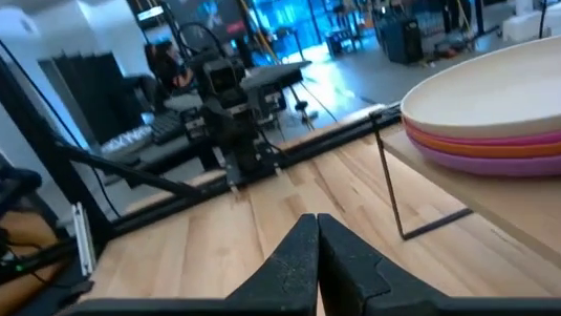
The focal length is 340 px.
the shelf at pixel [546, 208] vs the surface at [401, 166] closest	the shelf at pixel [546, 208]
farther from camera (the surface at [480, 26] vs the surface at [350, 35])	the surface at [350, 35]
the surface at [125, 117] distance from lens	457 centimeters
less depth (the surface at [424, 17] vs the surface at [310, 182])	the surface at [310, 182]
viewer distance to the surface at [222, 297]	46 centimeters
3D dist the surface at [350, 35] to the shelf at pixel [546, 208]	585 centimeters
